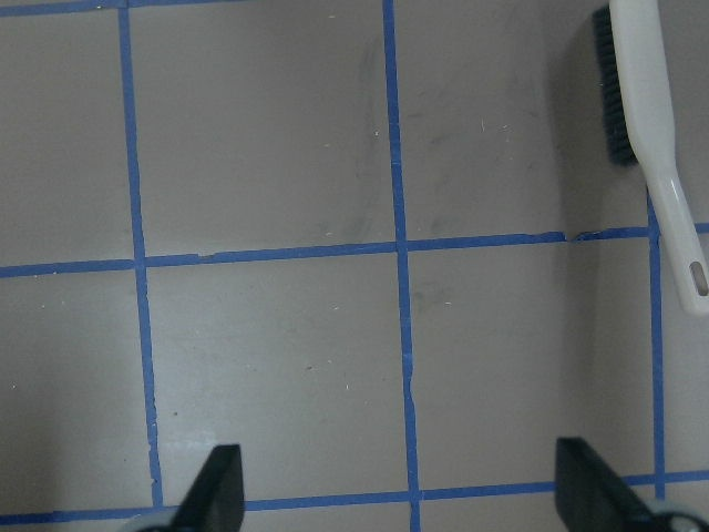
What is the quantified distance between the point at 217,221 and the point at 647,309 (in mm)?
413

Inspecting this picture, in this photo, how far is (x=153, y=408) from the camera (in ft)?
1.590

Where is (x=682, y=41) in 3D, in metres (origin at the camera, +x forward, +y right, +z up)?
(0.475, 0.303, 0.209)

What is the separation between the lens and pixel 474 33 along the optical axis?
0.474 m

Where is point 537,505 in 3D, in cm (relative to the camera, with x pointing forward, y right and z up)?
(49.3, 17.4, -23.0)

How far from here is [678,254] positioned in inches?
16.02

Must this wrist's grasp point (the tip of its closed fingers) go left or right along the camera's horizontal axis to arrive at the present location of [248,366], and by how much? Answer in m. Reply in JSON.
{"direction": "left", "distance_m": 0.113}

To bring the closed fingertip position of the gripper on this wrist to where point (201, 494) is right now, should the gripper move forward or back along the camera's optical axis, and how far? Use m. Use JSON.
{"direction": "back", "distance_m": 0.043}

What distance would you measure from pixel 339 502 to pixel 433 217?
28.5 centimetres

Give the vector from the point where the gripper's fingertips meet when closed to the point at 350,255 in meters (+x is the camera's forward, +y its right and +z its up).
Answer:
(0.321, -0.018, 0.068)

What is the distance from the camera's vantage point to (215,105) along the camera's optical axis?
473mm

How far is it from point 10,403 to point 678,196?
62.0 centimetres

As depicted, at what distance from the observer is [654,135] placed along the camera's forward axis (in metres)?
0.427

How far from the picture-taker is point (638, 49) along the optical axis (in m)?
0.430

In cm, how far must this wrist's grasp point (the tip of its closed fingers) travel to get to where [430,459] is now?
35.8

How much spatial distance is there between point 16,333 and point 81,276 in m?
0.082

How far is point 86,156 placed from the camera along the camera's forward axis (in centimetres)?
47.4

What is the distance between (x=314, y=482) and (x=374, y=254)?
224 mm

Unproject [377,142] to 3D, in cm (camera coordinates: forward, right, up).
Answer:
(47.7, 1.9, 11.4)

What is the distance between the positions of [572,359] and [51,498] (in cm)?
51.2

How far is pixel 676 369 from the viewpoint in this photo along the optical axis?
1.607ft

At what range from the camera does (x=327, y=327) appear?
484 millimetres
